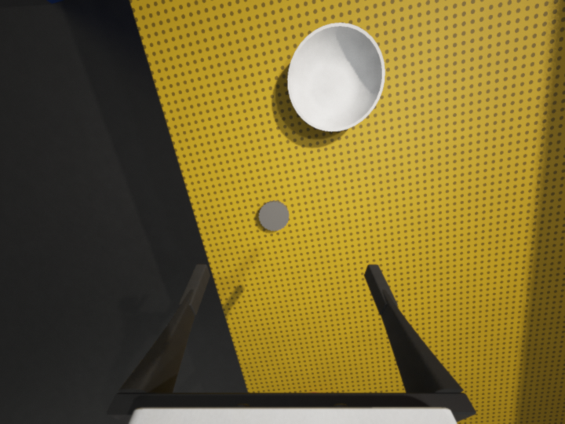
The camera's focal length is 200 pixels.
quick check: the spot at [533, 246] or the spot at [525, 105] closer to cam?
The spot at [525, 105]
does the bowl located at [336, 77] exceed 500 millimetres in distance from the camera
Nope
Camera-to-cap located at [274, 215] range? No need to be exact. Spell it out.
Three hundred two millimetres
